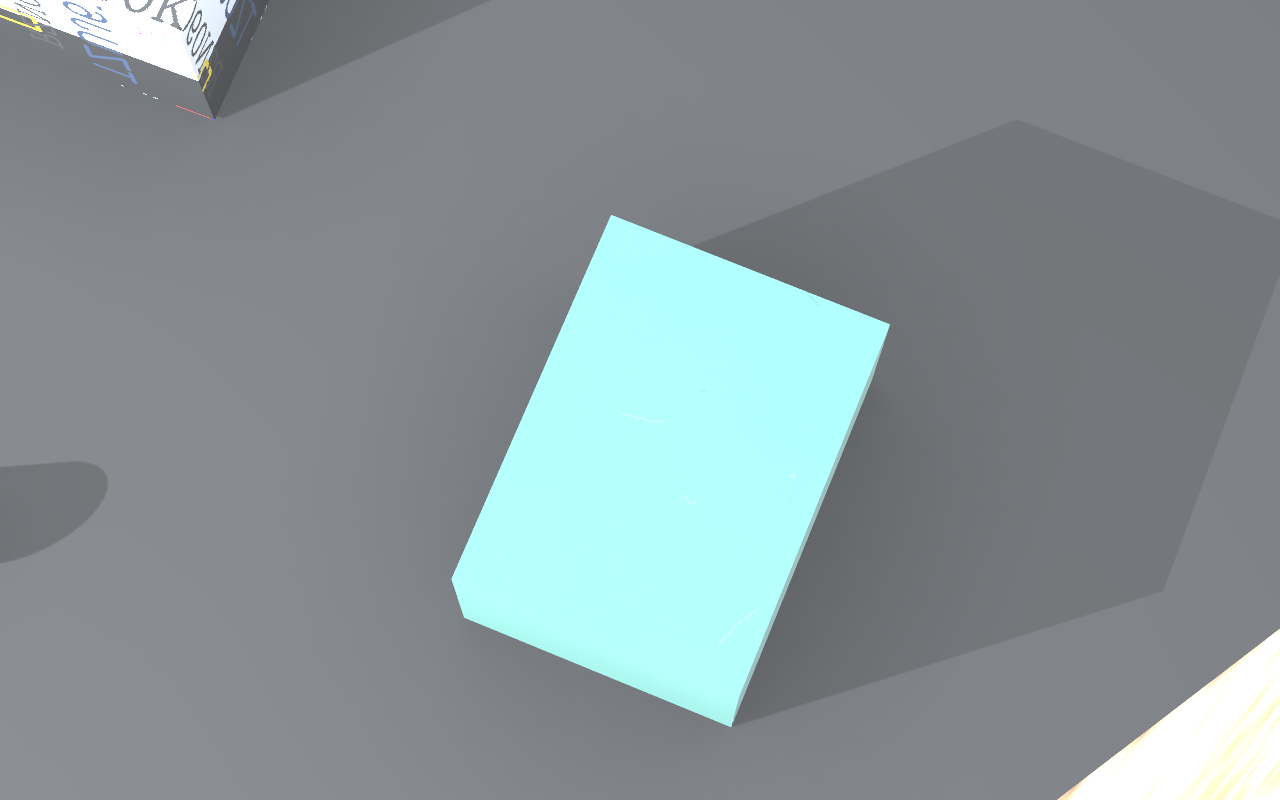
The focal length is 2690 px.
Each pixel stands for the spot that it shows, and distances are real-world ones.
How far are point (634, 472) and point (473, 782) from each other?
0.202 feet

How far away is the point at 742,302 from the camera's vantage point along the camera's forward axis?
1.414 ft

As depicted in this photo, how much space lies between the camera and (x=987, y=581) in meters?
0.453

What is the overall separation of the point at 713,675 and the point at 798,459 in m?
0.037

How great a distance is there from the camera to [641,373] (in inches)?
16.85

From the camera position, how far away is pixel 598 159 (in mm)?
472

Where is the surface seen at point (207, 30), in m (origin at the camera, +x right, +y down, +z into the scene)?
(-0.072, -0.062, 0.450)

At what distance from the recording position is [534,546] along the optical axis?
16.56 inches

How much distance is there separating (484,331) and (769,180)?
5.7cm

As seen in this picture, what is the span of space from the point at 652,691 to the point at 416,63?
12.0 cm

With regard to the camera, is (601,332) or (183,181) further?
(183,181)

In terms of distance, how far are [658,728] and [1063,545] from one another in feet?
0.247

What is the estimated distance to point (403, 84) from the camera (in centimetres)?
47.6

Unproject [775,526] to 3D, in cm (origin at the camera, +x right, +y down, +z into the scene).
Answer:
(2.1, 2.0, 42.2)

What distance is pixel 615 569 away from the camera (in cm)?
42.0

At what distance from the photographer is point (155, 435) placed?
0.459 meters

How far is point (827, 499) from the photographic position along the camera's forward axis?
457mm

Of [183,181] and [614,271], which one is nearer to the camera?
[614,271]

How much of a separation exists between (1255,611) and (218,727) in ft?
0.572

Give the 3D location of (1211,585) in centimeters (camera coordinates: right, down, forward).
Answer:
(9.6, 3.1, 45.3)
